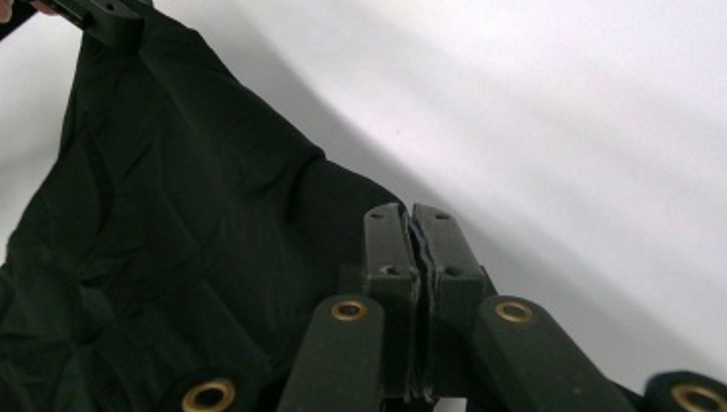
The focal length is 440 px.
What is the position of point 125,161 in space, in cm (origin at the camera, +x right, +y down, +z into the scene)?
(-12.6, -2.3, 22.9)

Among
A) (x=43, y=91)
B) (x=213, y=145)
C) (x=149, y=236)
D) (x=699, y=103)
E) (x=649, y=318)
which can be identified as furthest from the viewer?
(x=43, y=91)

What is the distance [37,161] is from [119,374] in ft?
0.67

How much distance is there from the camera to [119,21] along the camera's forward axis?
0.18 metres

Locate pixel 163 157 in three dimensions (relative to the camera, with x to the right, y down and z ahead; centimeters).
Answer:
(-10.1, -2.4, 22.0)

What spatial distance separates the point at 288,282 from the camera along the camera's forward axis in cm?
17.7

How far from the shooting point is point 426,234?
0.303ft

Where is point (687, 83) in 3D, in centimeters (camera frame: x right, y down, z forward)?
(12.5, -4.7, 16.8)

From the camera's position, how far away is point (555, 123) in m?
0.18

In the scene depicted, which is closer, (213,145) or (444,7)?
(213,145)

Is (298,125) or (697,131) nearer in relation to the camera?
(697,131)

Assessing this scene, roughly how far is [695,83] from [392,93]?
0.13 meters

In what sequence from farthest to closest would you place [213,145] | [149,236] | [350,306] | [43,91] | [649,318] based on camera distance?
[43,91], [149,236], [213,145], [649,318], [350,306]

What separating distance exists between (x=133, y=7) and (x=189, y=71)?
1.38 inches

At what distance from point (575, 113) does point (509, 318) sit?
142 mm

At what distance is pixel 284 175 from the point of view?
0.609 feet

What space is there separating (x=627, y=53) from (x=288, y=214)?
157mm

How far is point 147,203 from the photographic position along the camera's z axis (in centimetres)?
22.2

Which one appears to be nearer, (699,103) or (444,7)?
(699,103)

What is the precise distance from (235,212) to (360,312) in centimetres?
14.0

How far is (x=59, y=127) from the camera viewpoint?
12.82 inches

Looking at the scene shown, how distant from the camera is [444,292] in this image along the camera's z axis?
76 mm

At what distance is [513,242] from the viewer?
16.7 cm
